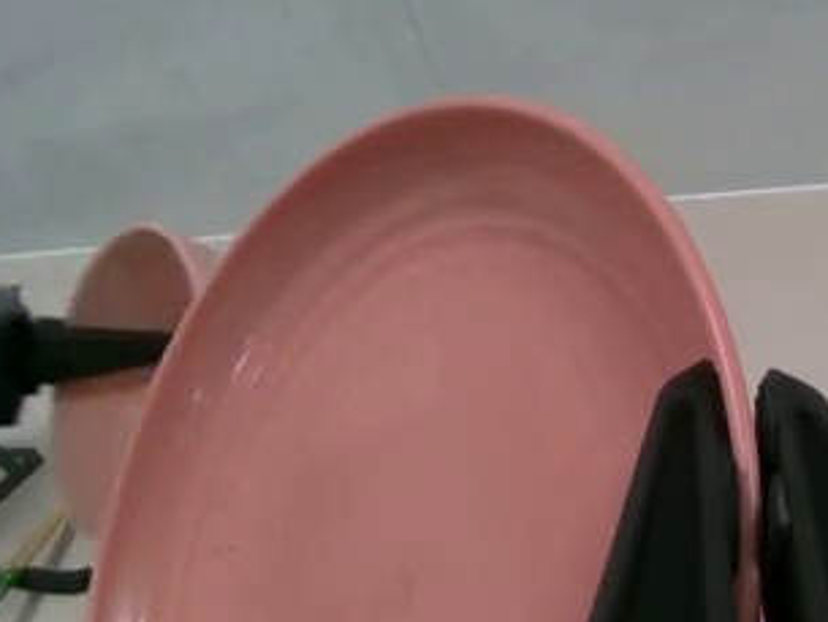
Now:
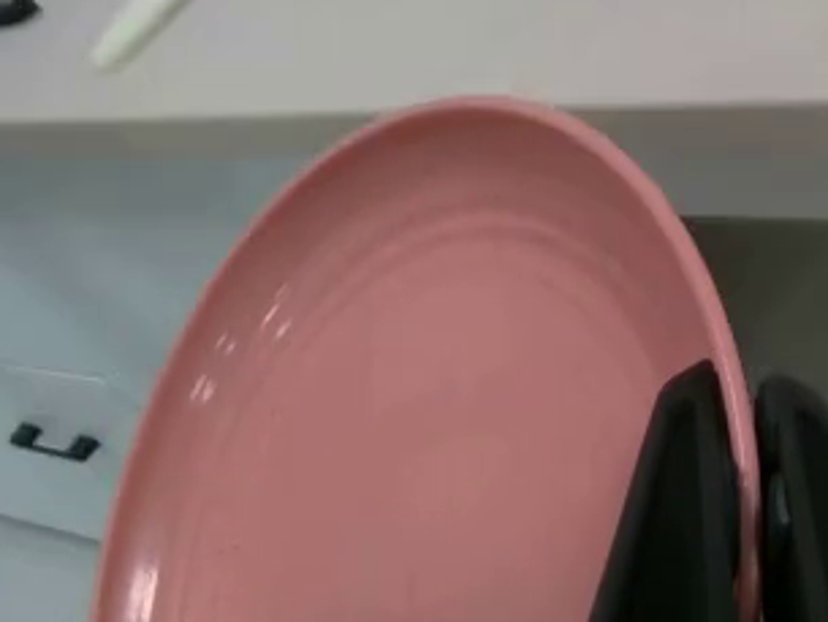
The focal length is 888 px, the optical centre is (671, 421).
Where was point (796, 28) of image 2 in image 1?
out of view
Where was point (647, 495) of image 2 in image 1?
on the gripper
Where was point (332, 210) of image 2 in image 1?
moved
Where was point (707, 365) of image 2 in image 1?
on the gripper
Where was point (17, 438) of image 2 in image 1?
out of view
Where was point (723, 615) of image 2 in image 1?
on the gripper
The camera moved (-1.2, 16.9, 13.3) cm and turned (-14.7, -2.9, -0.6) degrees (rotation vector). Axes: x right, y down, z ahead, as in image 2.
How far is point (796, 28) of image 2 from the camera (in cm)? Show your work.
Same point in image 1: out of view, so can't triangulate
Depth by eye ≈ 25.5 cm
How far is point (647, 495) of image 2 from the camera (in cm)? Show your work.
Same point in image 1: it moves with the camera, so can't triangulate
Depth by eye ≈ 9.7 cm
